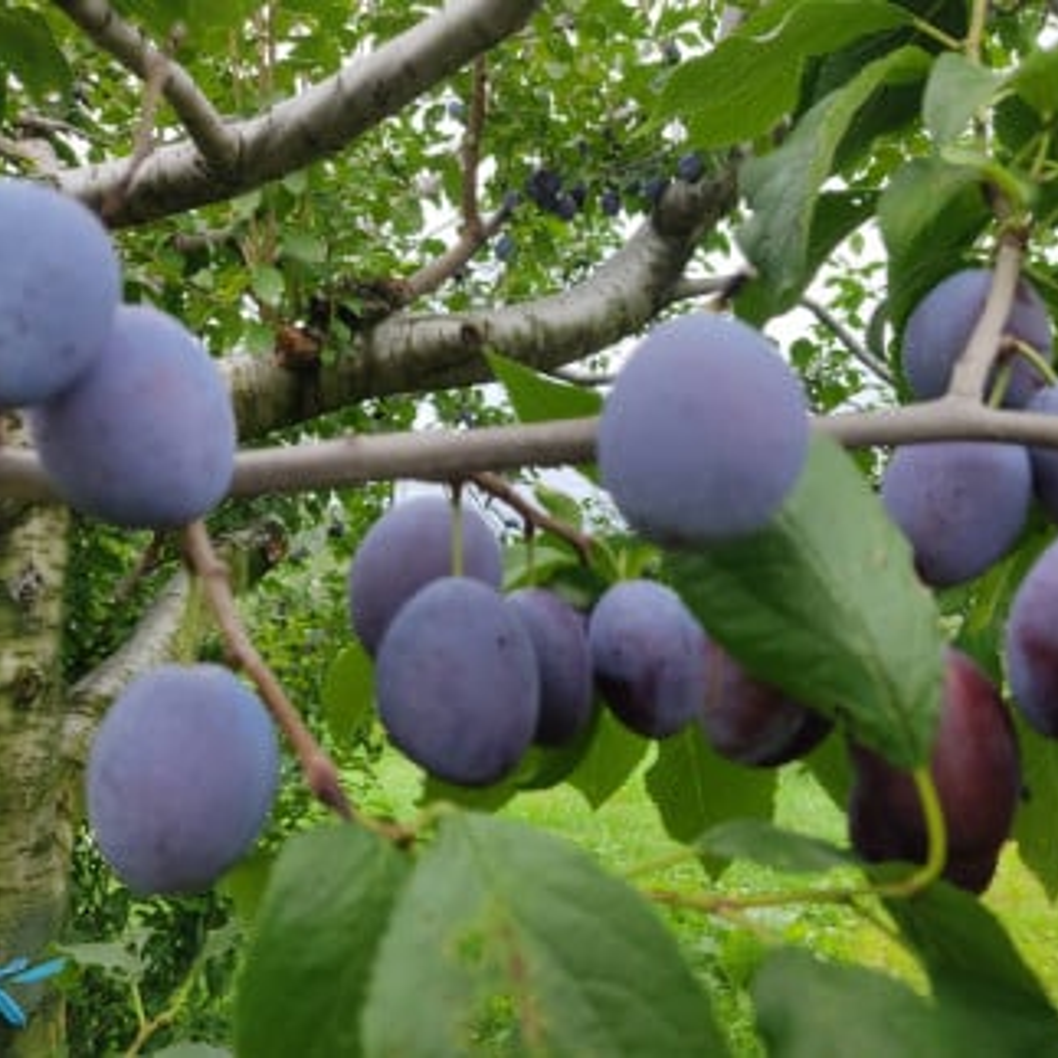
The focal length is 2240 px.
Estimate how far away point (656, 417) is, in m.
0.435
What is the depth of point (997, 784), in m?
0.469
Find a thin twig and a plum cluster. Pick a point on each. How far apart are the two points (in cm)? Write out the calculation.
Thin twig: pixel (263, 673), depth ≈ 46.2 cm
Plum cluster: pixel (47, 352), depth ≈ 41.4 cm
Offset across the image ≈ 7.1 cm
Depth offset = 46.2 - 41.4 = 4.8 cm
Straight-line distance = √(offset across the image² + depth offset²) = √(7.1² + 4.8²) = 8.6 cm
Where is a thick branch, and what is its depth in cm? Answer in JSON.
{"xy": [581, 447], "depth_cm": 46.4}
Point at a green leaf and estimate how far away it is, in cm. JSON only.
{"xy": [830, 607], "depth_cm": 44.9}
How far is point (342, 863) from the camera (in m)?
0.460
